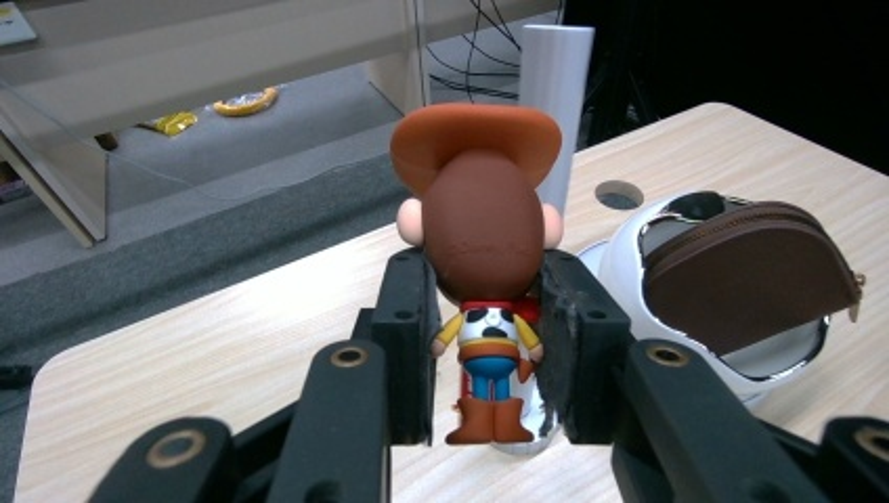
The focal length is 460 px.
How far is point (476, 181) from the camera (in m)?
0.100
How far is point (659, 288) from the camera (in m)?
0.274
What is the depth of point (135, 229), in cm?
158.0
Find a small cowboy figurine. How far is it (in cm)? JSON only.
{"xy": [483, 260], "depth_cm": 9.3}
